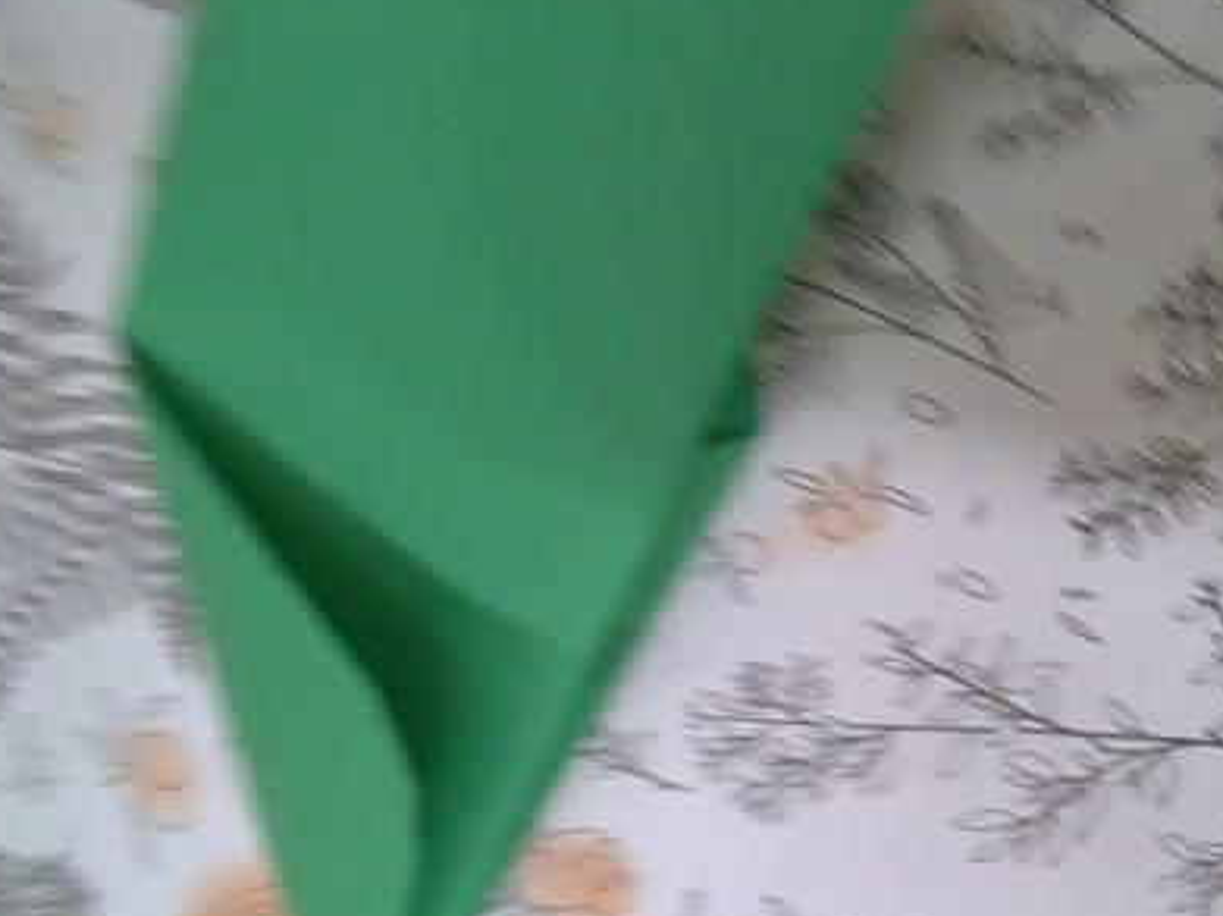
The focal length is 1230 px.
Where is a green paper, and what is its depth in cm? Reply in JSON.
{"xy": [515, 111], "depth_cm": 15.0}
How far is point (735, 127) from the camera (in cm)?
14.2
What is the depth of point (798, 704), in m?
0.170
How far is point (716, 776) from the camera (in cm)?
17.6
